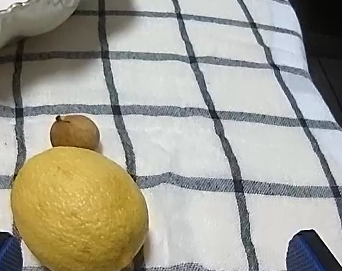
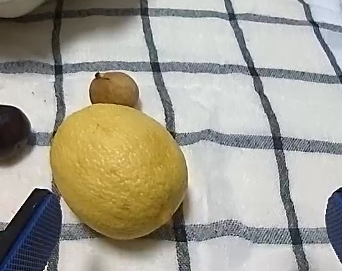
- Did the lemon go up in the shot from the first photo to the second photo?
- Yes.
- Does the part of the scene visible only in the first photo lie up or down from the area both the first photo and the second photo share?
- Up.
